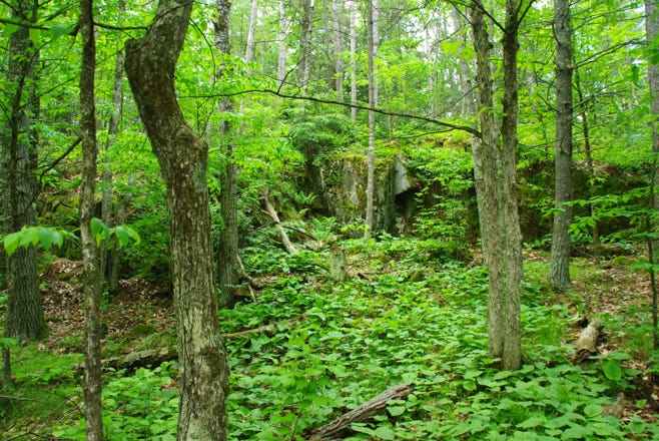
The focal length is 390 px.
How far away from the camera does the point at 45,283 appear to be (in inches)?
350

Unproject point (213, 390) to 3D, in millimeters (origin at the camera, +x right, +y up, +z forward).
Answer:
(-783, -1149, 2621)

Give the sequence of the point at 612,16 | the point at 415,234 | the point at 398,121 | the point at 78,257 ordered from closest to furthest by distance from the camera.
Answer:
the point at 612,16, the point at 78,257, the point at 415,234, the point at 398,121

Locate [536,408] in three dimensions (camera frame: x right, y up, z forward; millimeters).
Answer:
(1758, -1596, 3291)

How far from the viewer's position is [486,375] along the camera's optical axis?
3.90 m

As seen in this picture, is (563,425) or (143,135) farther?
(143,135)

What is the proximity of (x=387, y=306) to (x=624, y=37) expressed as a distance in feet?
26.4

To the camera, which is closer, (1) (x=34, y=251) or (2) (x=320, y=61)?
(1) (x=34, y=251)

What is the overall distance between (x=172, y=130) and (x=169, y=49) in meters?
0.55

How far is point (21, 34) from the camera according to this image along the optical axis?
5316 millimetres

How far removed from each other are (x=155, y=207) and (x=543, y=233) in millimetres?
9938

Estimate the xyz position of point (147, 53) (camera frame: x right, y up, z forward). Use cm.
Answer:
(-121, 111, 257)

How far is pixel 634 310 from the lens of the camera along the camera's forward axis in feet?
12.7

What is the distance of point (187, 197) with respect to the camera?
2670 millimetres

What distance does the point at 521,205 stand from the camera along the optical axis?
1093cm

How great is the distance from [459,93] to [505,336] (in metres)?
18.9

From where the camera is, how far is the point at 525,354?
4094mm

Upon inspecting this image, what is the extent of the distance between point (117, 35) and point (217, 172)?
2.43 m

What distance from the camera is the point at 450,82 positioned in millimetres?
23656

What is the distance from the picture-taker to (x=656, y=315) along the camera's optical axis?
410cm

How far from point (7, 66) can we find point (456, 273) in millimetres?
8557

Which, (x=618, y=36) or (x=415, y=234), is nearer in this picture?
(x=618, y=36)

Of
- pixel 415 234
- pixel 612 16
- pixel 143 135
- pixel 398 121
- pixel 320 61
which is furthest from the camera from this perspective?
pixel 320 61
